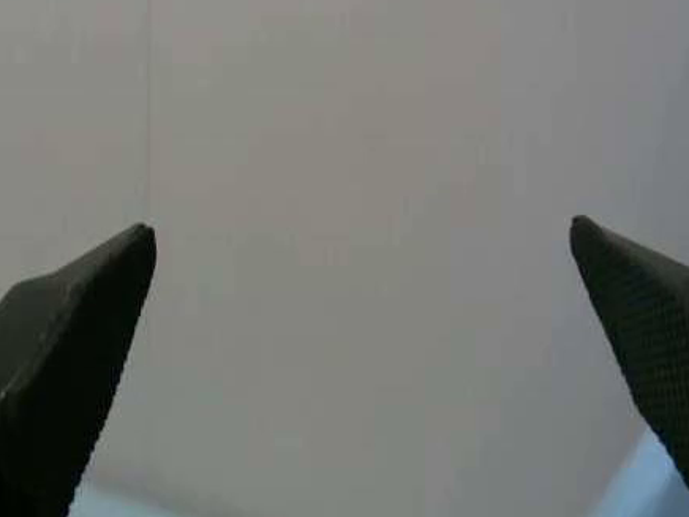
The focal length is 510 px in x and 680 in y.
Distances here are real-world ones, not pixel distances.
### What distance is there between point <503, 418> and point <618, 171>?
21.8 cm

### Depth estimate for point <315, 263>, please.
56.5 cm

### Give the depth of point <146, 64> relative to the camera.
55.8 cm

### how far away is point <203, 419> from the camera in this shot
62.6 cm

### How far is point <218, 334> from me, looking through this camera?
59.9 cm

